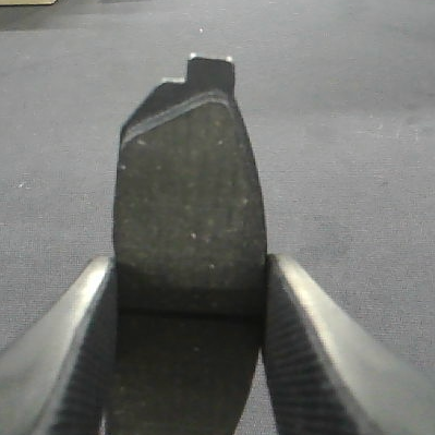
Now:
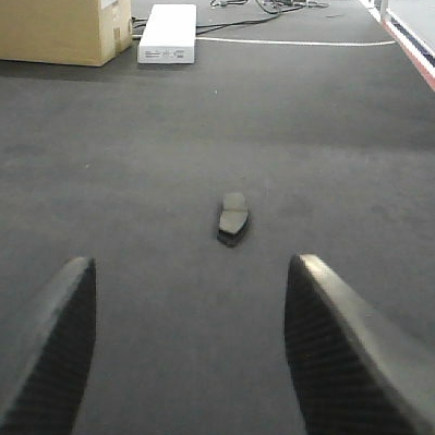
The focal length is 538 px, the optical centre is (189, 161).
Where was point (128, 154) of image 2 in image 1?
[80, 155]
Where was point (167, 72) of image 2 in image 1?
[137, 5]
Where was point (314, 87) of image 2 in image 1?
[330, 10]
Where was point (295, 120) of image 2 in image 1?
[310, 70]
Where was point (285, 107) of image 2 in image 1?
[293, 48]
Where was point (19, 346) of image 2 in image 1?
on the gripper
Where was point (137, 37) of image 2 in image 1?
out of view
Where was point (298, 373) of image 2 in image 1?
on the gripper
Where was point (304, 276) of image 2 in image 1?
on the gripper
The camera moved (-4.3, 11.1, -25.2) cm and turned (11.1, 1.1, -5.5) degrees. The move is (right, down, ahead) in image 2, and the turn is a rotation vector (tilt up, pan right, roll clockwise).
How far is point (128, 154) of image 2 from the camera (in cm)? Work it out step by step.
Same point in image 1: (80, 155)
Lens distortion: small
With the camera's turn undone = (80, 155) rotated by (-11.1, -1.1, 5.5) degrees = (64, 249)
Shift in y = 249 - 154 = 95 px
Pixels from centre = 249 - 161 = 88 px
Depth = (focal length × move down - pixels from centre × move ahead) / shift = (538 × 11.1 - 88 × (-25.2)) / 95 = (5971.8 - (-2217.6)) / 95 = 8189.4 / 95 = 86.2 cm
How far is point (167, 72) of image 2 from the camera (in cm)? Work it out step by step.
Same point in image 1: (137, 5)
Lens distortion: small
With the camera's turn undone = (137, 5) rotated by (-11.1, -1.1, 5.5) degrees = (138, 108)
Shift in y = 108 - 72 = 36 px
Pixels from centre = 108 - 161 = -53 px
Depth = (focal length × move down - pixels from centre × move ahead) / shift = (538 × 11.1 - (-53) × (-25.2)) / 36 = (5971.8 - 1335.6) / 36 = 4636.2 / 36 = 128.8 cm
